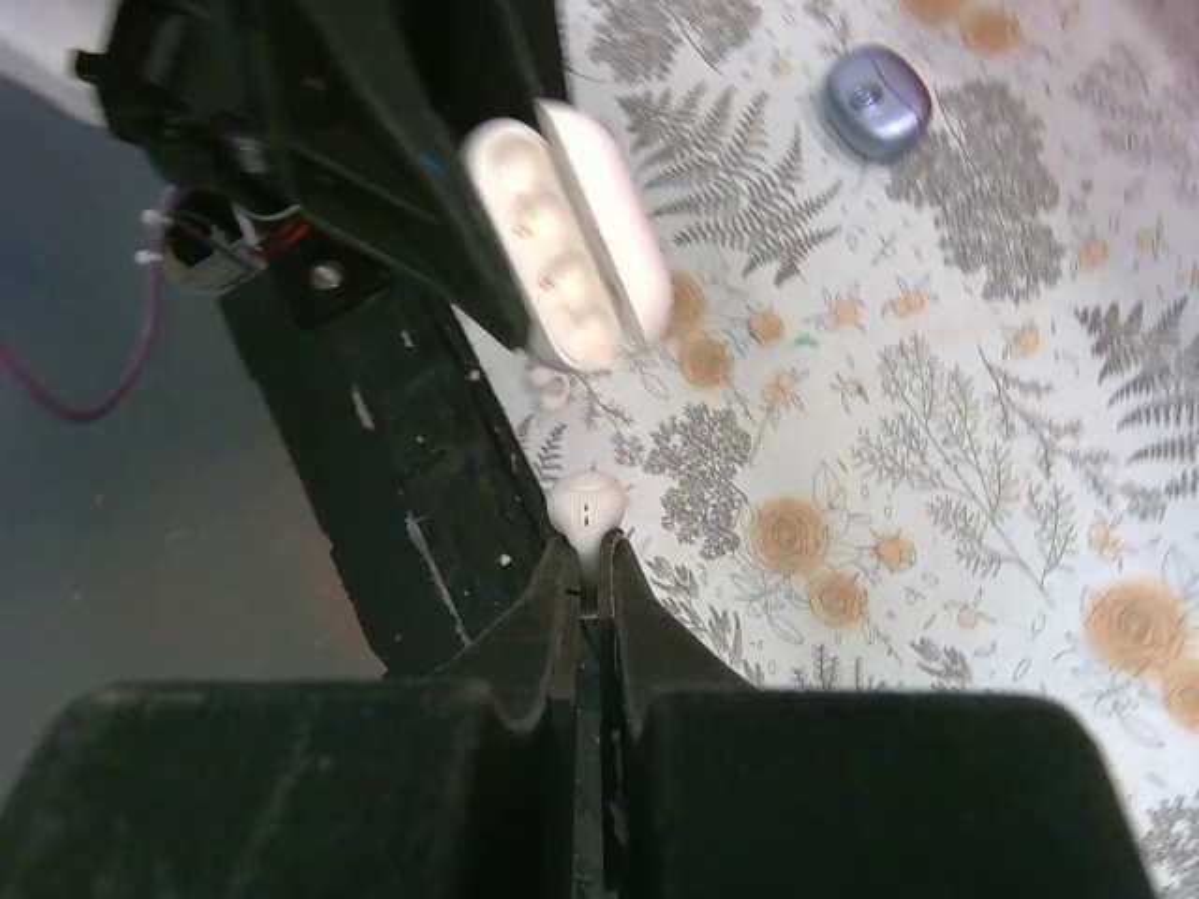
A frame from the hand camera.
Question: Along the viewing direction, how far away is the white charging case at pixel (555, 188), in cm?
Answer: 18.9

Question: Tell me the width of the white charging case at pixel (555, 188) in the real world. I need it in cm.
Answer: 3.6

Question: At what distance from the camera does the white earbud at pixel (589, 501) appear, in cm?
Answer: 14.1

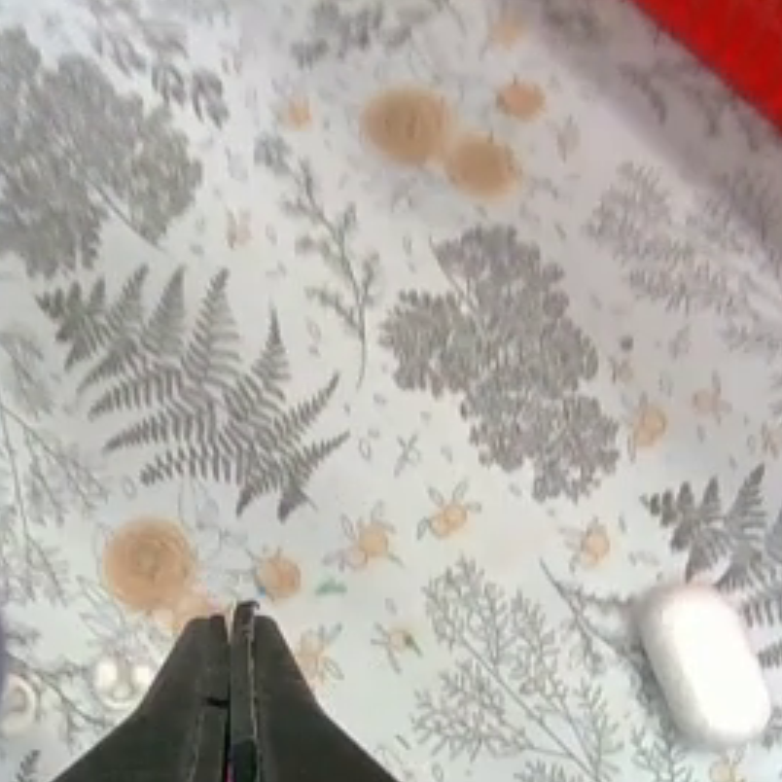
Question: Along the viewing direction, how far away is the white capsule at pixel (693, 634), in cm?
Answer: 45.5

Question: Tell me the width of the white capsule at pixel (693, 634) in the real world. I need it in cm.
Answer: 4.0

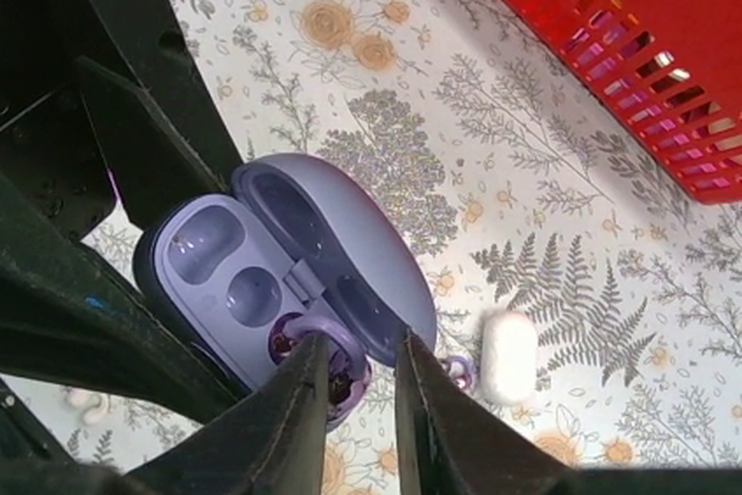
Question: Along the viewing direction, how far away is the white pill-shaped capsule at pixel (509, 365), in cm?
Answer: 48.3

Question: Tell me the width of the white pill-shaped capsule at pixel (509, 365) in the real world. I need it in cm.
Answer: 3.7

